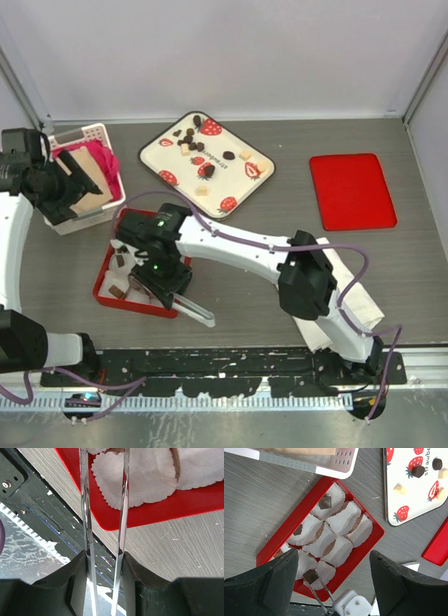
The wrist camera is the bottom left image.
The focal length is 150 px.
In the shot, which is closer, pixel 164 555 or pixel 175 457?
pixel 175 457

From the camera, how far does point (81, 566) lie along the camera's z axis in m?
0.10

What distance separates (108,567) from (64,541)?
0.354 feet

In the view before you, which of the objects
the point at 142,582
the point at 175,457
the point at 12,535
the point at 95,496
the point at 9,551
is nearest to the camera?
the point at 142,582

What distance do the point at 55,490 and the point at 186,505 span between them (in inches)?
6.99

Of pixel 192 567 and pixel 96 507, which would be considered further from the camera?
pixel 192 567

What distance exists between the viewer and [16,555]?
37.4cm

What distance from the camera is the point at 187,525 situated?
216mm

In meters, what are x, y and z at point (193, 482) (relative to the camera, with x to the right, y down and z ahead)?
(0.086, -0.052, 0.161)

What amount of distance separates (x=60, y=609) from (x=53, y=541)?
0.26 m

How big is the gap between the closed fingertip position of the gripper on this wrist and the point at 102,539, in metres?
0.12

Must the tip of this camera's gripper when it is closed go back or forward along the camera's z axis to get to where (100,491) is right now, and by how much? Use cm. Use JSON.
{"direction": "forward", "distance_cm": 3.5}

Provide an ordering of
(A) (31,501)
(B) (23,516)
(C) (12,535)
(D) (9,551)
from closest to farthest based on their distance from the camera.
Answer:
(A) (31,501)
(B) (23,516)
(C) (12,535)
(D) (9,551)

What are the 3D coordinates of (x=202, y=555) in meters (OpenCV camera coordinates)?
(0.147, 0.039, 0.249)

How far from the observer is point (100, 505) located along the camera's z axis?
0.17 meters

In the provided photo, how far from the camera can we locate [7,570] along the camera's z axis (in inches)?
17.55

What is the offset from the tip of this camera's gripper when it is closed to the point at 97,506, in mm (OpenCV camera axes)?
(-9, -48, 19)

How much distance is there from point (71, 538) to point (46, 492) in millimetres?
95

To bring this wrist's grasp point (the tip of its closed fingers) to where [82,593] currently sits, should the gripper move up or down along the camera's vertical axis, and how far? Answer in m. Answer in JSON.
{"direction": "down", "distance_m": 0.025}

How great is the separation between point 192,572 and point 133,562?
226mm

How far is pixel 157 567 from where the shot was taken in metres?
0.29

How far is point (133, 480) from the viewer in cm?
18.3

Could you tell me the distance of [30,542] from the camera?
322 mm

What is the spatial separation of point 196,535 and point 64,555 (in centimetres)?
25.5

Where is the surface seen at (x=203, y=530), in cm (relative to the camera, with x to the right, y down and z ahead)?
(12.9, -0.2, 21.6)

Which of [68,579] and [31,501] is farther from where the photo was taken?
[31,501]

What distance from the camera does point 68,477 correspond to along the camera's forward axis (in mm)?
204
